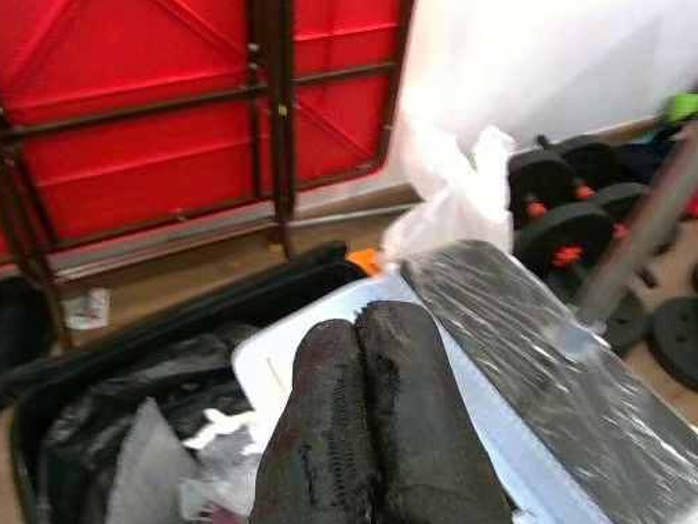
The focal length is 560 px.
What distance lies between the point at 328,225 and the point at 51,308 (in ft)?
1.873

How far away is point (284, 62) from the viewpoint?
2.494 ft

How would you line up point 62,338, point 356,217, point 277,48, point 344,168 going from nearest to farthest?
point 277,48 < point 62,338 < point 344,168 < point 356,217

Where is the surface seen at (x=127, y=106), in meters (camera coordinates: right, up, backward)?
(-0.308, 0.217, -0.759)

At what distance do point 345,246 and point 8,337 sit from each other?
0.580m

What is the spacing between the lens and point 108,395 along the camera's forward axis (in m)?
0.658

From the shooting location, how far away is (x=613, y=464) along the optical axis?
0.379m

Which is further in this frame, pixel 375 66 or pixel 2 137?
pixel 375 66

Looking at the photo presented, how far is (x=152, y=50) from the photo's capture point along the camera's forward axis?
720 mm

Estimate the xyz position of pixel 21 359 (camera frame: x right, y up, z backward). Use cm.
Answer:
(-53.6, -15.9, -89.9)

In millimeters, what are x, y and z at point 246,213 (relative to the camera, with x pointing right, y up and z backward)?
(-185, 89, -1000)

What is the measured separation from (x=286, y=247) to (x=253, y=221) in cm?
7.7

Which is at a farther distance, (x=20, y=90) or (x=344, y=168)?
(x=344, y=168)

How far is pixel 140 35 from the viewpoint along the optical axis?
698 millimetres

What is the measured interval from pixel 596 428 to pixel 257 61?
639mm

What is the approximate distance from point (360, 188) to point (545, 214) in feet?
1.229

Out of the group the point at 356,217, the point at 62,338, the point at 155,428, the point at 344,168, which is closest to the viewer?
the point at 155,428

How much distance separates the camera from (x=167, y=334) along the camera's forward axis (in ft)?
2.253

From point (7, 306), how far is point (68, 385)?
37.1 centimetres

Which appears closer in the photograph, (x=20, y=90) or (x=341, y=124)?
(x=20, y=90)

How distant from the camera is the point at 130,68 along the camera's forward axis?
723 mm

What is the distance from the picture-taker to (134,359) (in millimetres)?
673

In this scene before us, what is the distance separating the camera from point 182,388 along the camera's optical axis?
0.690 m
